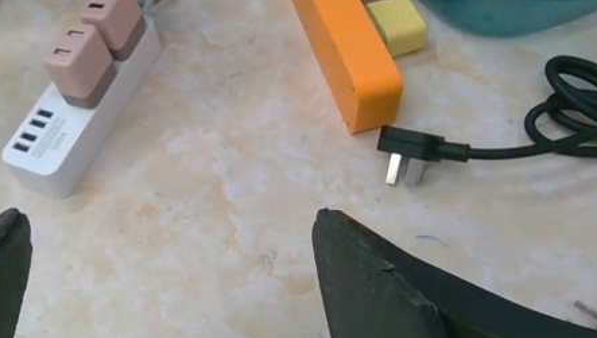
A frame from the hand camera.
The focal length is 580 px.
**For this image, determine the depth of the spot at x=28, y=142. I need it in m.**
Approx. 0.380 m

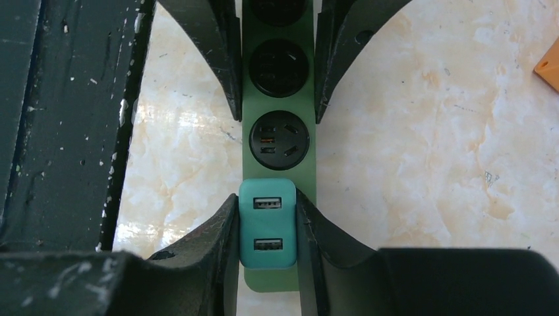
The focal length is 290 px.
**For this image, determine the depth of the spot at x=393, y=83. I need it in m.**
Approx. 0.212 m

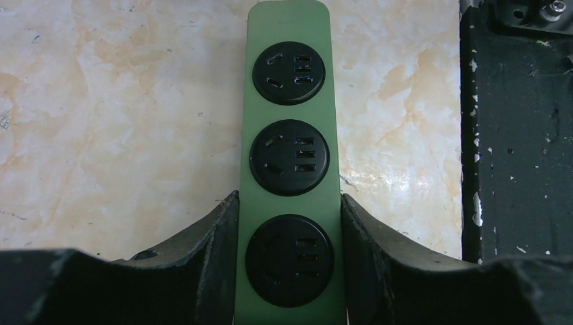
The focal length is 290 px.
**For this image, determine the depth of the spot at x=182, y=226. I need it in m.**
Approx. 0.153 m

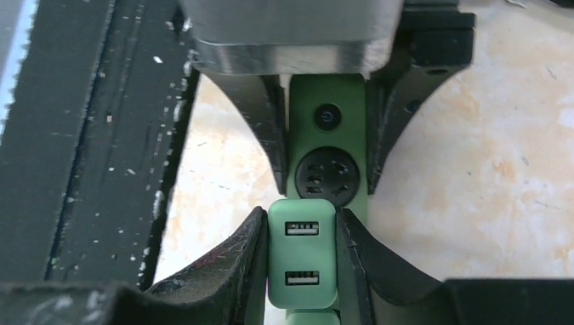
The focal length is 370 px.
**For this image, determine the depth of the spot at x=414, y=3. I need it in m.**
Approx. 0.116 m

